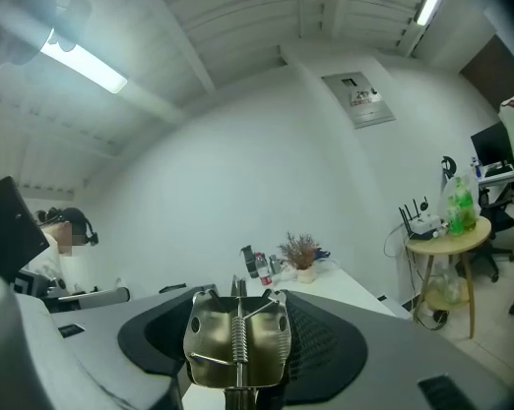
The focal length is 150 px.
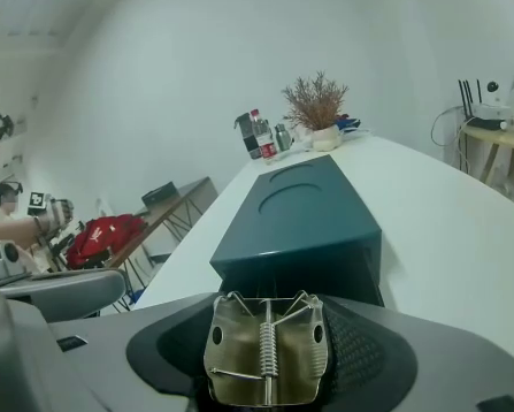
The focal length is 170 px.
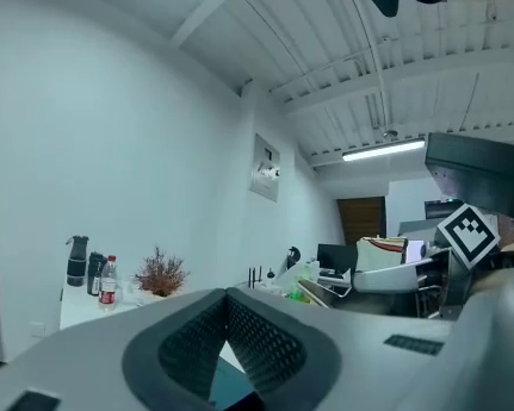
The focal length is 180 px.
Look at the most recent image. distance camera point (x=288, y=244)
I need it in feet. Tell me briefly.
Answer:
Roughly 7.7 feet.
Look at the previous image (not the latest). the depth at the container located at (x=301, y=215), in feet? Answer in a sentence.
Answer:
The container located at (x=301, y=215) sits about 0.6 feet away.
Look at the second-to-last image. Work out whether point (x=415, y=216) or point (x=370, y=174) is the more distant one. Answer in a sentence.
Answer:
Point (x=370, y=174) is the farther one.
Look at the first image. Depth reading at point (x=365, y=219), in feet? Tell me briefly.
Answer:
Approximately 4.1 feet.
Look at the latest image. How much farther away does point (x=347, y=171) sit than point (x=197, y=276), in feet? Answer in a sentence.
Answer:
It's 8.8 feet farther away.
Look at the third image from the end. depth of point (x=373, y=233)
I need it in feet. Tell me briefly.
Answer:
Depth: 4.0 feet.
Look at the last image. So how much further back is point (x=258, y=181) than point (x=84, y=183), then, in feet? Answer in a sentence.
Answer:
Point (x=258, y=181) is farther by 3.5 feet.
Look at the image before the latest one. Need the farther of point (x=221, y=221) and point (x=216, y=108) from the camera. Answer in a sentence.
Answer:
That would be point (x=216, y=108).
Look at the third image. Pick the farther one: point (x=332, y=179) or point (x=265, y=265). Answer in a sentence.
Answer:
Point (x=332, y=179) is further.
